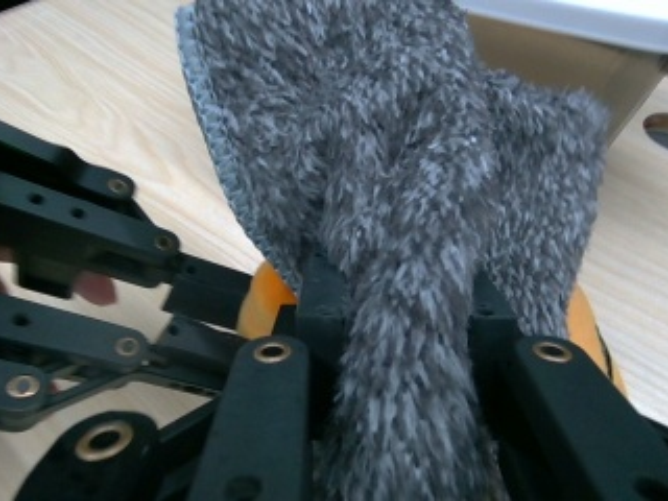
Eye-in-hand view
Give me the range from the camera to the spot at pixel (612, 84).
Roughly 0.208 meters from the viewpoint.
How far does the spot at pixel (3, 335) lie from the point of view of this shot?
The depth is 0.110 meters.
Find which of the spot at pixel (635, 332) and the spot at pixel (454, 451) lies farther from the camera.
It's the spot at pixel (635, 332).
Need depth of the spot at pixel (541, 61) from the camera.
Estimated at 0.211 meters.
